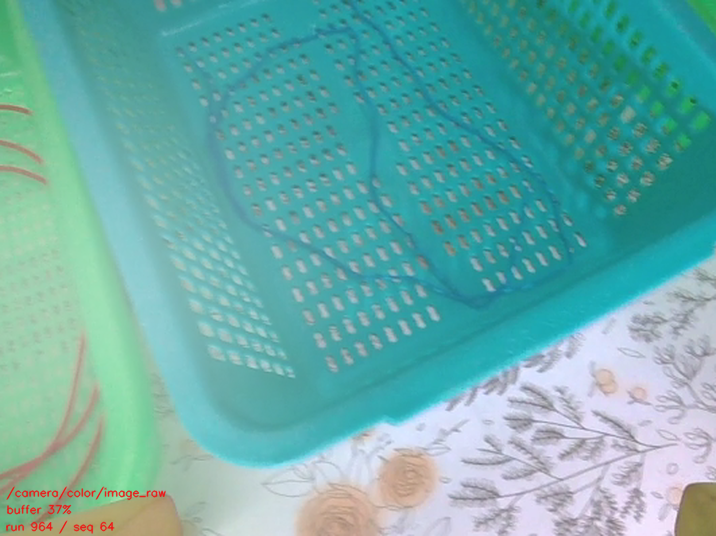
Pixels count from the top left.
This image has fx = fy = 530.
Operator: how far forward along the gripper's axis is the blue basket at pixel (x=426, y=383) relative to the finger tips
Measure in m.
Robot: about 0.084 meters
